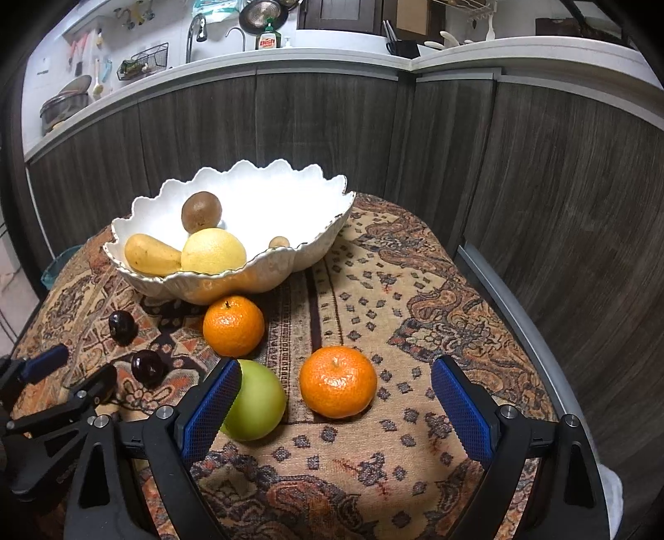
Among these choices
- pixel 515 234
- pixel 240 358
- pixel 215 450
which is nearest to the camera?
pixel 215 450

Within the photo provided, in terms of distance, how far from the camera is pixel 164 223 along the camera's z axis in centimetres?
28.3

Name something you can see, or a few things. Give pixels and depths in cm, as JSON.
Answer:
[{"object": "shiny green apple", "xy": [257, 405], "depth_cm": 11.4}]

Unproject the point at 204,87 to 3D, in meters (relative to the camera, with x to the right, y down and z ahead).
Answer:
(-0.368, -0.560, 0.486)

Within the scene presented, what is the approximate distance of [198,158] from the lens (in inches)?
24.72

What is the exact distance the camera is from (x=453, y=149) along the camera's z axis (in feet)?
1.387

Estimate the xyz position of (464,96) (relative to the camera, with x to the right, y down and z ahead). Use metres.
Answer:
(0.245, -0.359, 0.340)

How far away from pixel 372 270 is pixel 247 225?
17.5 cm

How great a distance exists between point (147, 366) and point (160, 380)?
0.72 inches

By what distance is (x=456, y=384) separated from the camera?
0.083 m

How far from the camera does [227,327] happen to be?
160 millimetres

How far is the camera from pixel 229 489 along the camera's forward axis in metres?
0.101

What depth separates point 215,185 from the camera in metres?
0.340

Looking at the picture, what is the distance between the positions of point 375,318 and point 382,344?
2.7cm

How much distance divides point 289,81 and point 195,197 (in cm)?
51.3

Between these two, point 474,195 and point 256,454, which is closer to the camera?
point 256,454

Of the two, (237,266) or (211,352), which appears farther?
(237,266)

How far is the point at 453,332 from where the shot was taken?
199 millimetres
